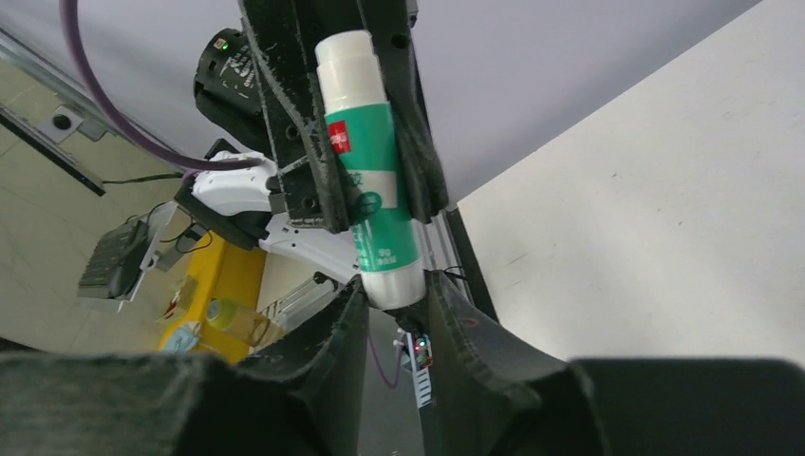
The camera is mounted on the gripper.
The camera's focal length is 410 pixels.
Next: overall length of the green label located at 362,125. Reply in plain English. The real-world length of the green label located at 362,125 comes to approximately 4.9 cm.
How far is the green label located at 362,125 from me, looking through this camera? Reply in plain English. Seen from the camera, the green label located at 362,125 lies at a depth of 11.7 cm.
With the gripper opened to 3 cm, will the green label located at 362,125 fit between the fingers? Yes.
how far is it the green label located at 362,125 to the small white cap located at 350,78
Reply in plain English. The straight-line distance between the green label located at 362,125 and the small white cap located at 350,78 is 1.4 cm.
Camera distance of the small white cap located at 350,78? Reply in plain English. The camera depth at the small white cap located at 350,78 is 11.6 cm.
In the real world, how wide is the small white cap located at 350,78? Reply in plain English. To grasp the small white cap located at 350,78, the gripper must open about 1.8 cm.
